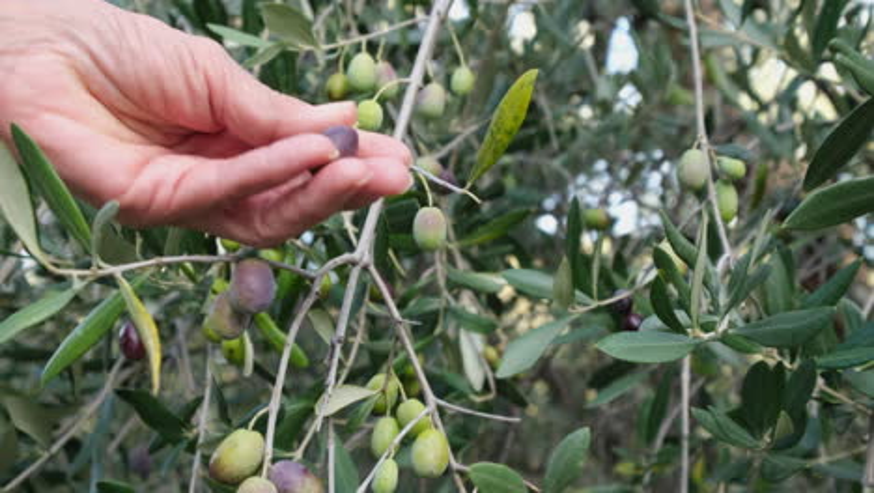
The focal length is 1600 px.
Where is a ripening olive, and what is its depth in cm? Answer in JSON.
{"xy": [238, 456], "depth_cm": 52.9}
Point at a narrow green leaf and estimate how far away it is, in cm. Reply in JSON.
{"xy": [51, 187], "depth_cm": 52.3}
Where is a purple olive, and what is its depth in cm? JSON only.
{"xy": [253, 286], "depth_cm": 55.4}
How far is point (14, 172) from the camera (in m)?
0.523
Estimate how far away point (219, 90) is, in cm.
58.9
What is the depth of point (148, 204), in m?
0.563
